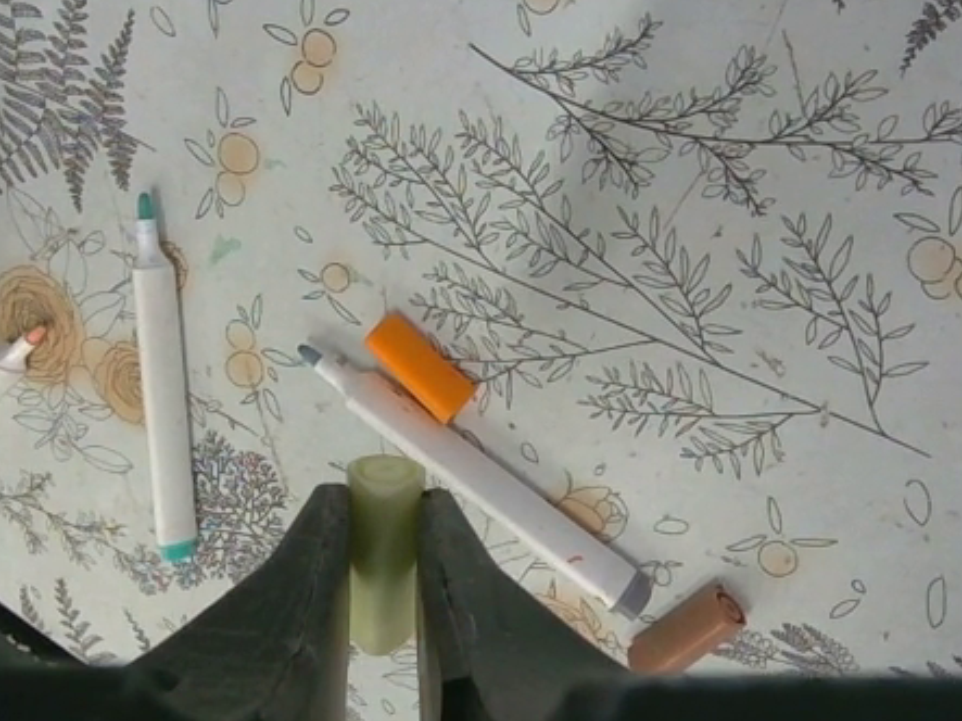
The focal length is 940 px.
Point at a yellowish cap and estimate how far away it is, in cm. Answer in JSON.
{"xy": [441, 389], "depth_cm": 24.1}
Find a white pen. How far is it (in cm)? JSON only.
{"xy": [557, 541], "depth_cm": 23.8}
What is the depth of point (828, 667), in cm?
22.8
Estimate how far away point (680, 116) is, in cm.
20.8
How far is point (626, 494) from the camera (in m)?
0.237
